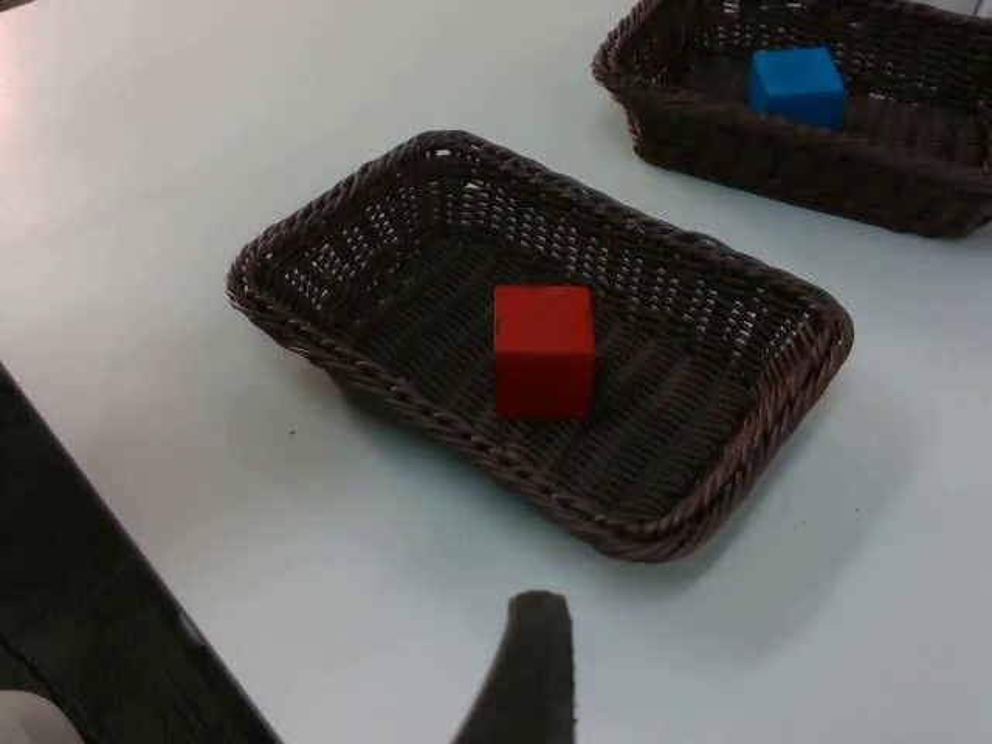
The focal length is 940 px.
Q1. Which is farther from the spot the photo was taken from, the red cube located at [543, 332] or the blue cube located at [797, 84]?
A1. blue cube

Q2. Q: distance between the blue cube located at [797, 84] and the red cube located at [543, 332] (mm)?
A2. 276

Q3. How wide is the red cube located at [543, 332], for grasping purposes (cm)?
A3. 4.8

